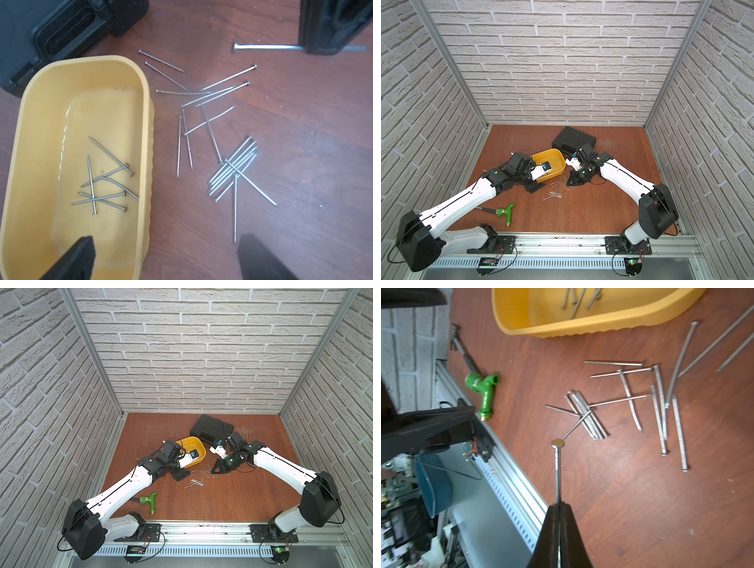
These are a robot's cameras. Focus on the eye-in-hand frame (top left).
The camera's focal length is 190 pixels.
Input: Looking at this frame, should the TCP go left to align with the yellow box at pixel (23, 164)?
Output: Yep
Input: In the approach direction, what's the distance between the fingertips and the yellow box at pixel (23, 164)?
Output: 12.5 centimetres
